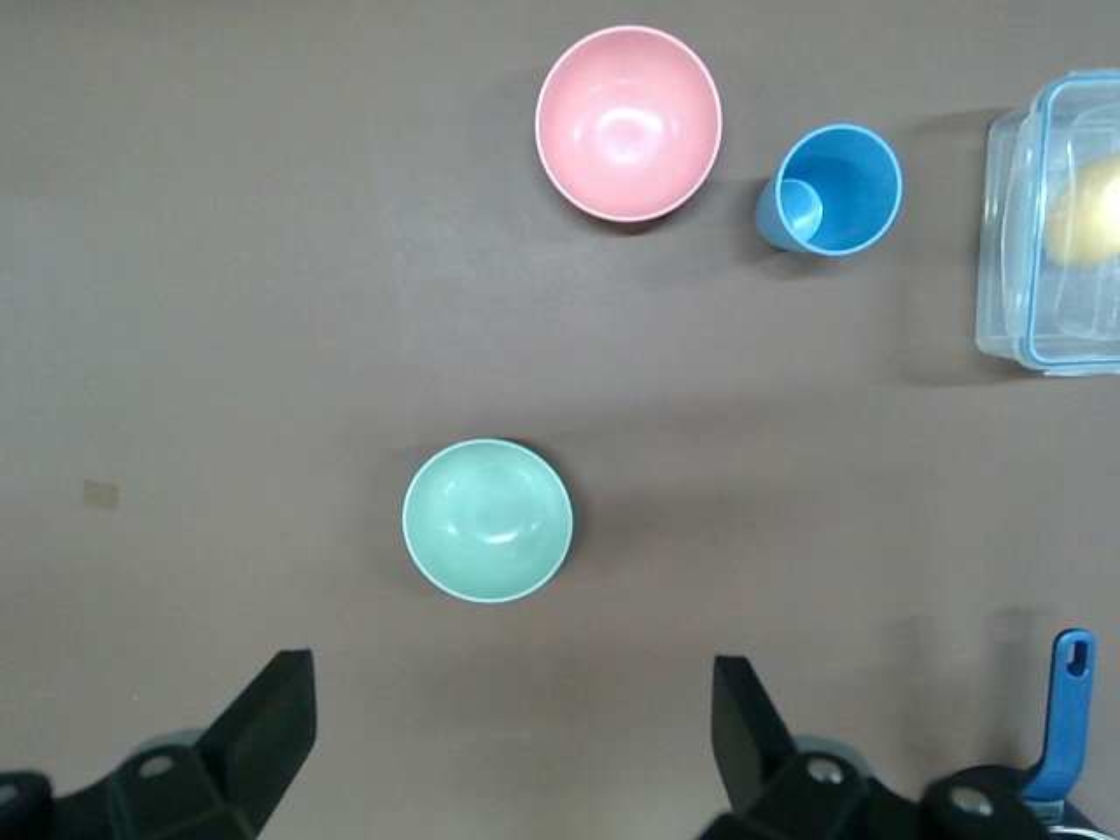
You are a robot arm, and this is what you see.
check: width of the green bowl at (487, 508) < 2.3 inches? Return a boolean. False
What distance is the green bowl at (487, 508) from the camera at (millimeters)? 585 millimeters.
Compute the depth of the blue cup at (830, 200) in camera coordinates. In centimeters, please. 53.0 centimeters.
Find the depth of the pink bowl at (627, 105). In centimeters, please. 52.4 centimeters.
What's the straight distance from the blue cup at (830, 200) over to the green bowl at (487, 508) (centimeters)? 37.5 centimeters.
